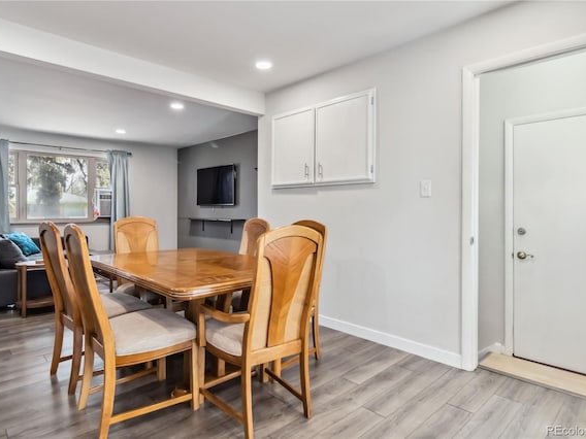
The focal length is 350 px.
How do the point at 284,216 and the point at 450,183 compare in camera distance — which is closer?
the point at 450,183

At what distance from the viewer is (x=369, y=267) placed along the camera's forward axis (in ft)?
10.1

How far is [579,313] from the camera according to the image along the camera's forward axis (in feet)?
8.39

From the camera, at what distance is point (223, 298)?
88.2 inches

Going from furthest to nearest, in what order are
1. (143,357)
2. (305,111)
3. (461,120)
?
1. (305,111)
2. (461,120)
3. (143,357)

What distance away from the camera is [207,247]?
6641mm

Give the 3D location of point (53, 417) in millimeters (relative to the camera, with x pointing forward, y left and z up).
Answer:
(1797, 1257, -1040)

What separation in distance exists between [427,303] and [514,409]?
33.4 inches

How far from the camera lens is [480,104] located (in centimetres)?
283

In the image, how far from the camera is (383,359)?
2674 millimetres

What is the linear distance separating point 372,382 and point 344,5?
8.04 ft

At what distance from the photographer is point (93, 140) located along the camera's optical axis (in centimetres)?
646

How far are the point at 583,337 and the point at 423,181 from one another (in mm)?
1546

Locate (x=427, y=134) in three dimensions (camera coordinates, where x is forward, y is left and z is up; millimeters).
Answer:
(2706, -1024, 649)

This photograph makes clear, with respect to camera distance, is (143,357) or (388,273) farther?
(388,273)

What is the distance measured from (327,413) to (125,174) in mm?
6251

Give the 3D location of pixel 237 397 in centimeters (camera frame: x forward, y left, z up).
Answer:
(205, 33, -104)

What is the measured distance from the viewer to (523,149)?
279 cm

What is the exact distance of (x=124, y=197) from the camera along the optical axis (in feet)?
22.0

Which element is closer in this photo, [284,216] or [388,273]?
[388,273]

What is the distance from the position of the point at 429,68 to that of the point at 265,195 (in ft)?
6.80

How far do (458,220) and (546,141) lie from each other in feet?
3.06

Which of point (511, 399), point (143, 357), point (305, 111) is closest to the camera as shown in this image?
point (143, 357)
